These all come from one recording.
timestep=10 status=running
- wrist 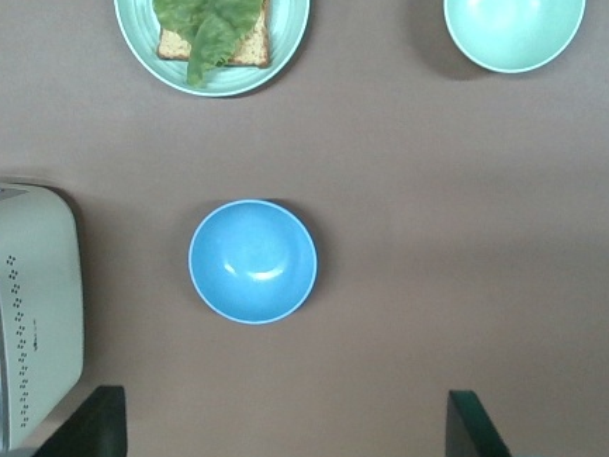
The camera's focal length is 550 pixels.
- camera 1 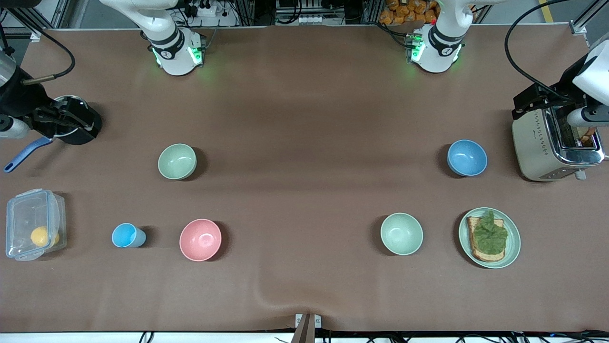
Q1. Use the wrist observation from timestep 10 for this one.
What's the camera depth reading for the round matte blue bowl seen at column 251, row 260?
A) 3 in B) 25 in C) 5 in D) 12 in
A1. B)

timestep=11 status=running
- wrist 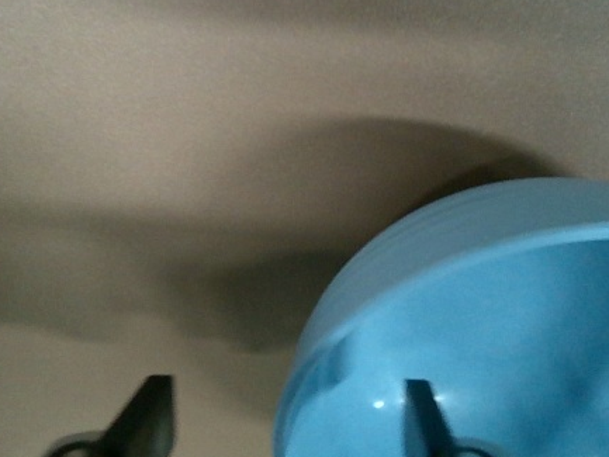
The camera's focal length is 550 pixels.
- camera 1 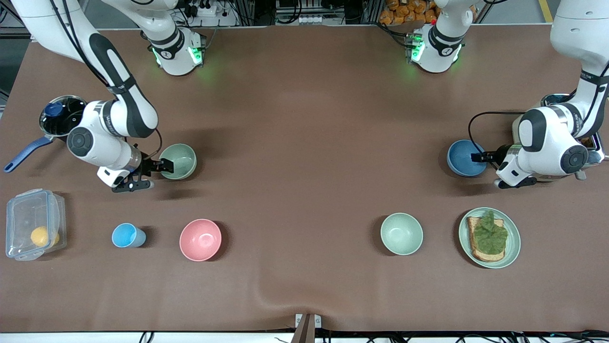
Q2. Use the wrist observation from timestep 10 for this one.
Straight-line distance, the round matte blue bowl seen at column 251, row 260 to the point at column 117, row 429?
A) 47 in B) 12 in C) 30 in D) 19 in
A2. D)

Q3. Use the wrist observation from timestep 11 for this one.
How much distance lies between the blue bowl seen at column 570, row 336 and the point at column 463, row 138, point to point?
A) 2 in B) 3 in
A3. B)

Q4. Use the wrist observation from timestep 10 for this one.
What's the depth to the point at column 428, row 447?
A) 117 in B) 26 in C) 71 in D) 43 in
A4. B)

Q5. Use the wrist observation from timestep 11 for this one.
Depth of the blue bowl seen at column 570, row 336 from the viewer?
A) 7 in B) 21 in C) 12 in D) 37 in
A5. A)

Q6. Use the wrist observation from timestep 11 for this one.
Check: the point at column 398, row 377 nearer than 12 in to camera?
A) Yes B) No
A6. A)

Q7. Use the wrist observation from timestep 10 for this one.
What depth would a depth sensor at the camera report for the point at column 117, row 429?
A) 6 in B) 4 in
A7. A)

